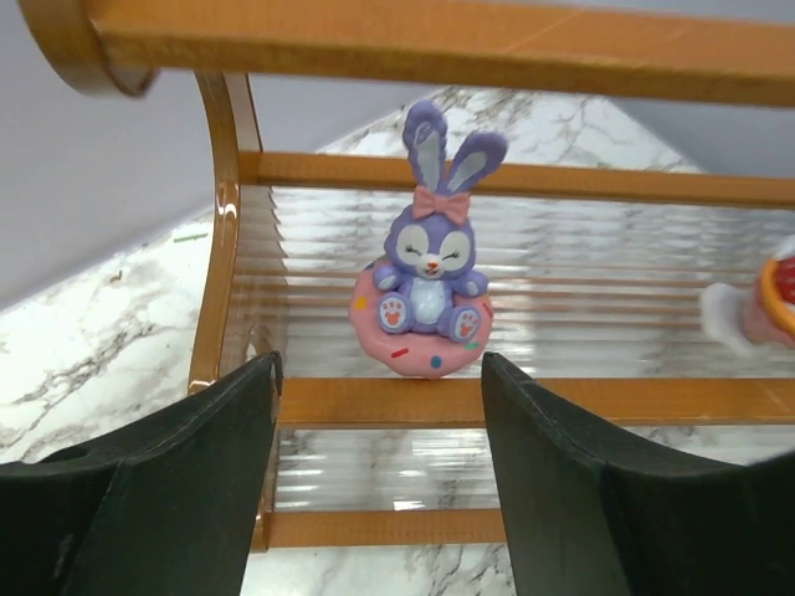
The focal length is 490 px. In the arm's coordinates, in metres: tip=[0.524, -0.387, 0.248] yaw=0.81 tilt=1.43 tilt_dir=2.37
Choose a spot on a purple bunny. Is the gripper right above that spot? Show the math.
Purple bunny: pixel (429, 245)
Spot straight below the gripper: (372, 422)
Gap right in the image ≈ 0.019 m
Gap up in the image ≈ 0.057 m
Image right, in the arm's axes = (cos(yaw), sin(yaw)) = (cos(0.81), sin(0.81)) = (0.689, 0.724)
Image up, in the arm's axes = (-sin(yaw), cos(yaw)) = (-0.724, 0.689)
Move = gap right × image right + gap up × image up = 0.019 × (0.689, 0.724) + 0.057 × (-0.724, 0.689) = (-0.028, 0.053) m
Target = tip + move = (0.524, -0.387) + (-0.028, 0.053) = (0.496, -0.334) m
Length of the move = √((-0.028)² + 0.053²) = 0.060 m
Lined up (within 0.02 m)? 0.060 ≥ 0.02, so no
